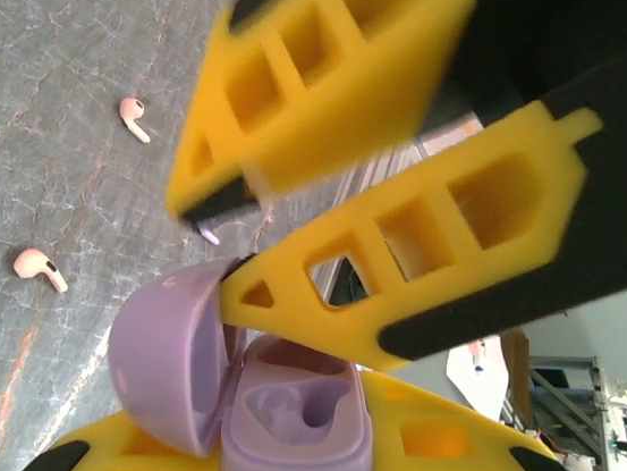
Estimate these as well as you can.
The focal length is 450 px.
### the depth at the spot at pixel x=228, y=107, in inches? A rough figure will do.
Maybe 3 in.

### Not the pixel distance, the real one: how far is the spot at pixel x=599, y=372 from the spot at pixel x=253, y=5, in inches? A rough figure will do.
About 130 in.

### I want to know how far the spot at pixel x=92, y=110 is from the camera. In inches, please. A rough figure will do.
About 11 in from the camera.

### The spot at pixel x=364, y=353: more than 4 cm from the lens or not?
Yes.

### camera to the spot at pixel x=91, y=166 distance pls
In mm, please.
281 mm or so.

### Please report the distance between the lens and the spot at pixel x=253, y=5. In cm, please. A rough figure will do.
I'd estimate 7 cm.

